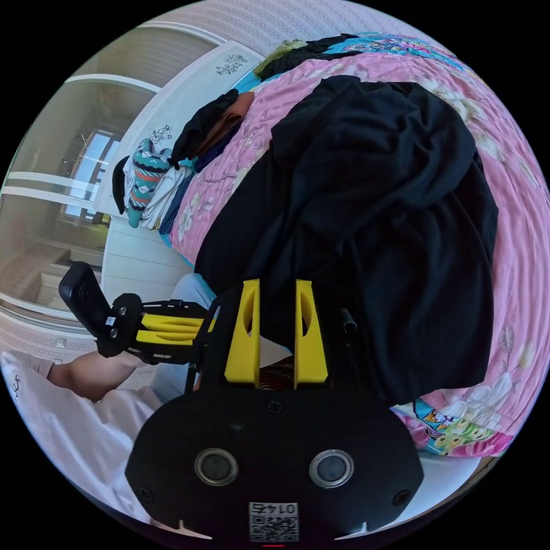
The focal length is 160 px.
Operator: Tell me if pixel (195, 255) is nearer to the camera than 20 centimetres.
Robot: No.
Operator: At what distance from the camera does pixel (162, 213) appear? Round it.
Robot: 62 centimetres.
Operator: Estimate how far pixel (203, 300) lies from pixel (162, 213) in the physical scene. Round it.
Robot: 55 centimetres.
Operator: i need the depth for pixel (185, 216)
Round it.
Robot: 50 centimetres.
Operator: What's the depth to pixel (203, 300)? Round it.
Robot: 41 centimetres.
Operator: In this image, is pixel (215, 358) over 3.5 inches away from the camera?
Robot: No.
